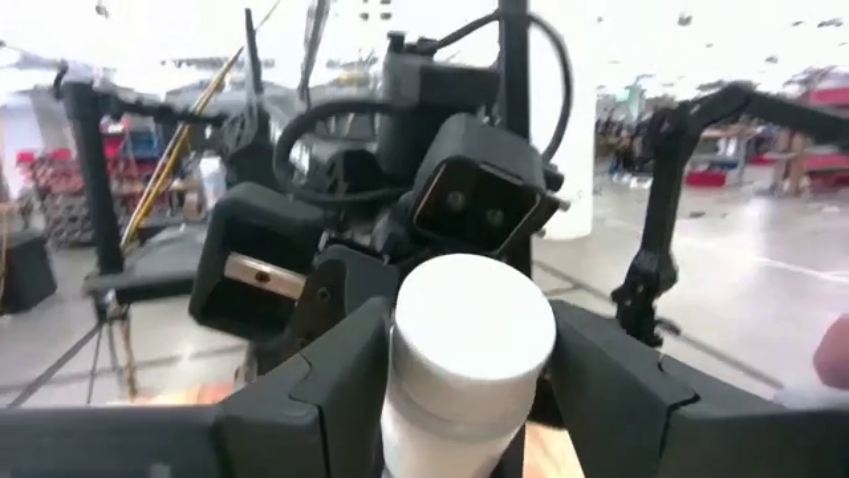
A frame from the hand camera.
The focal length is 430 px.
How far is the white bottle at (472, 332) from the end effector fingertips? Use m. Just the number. 0.022
